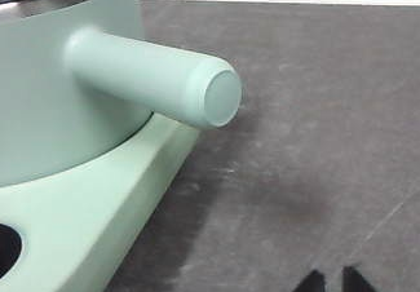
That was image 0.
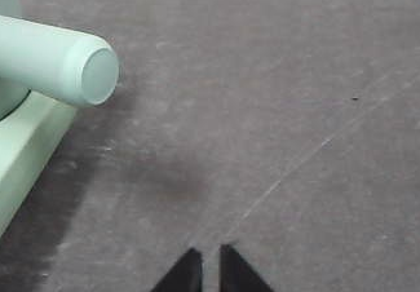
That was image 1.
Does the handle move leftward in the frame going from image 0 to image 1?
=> Yes.
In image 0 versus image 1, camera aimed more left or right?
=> Left.
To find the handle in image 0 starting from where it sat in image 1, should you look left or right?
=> Right.
